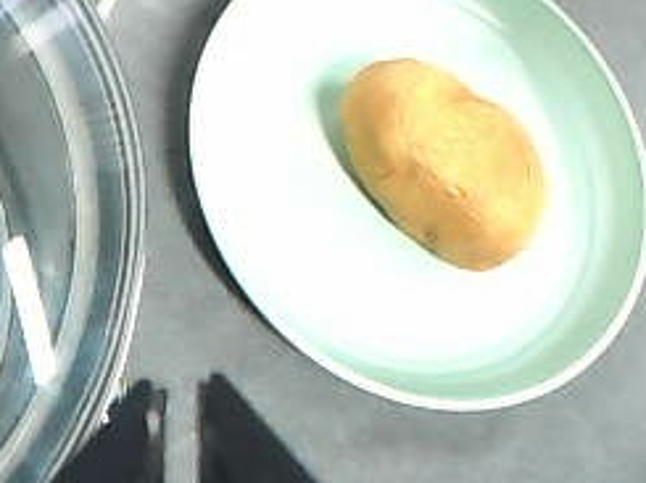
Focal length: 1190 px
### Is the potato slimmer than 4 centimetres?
no

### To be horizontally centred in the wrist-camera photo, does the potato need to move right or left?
left

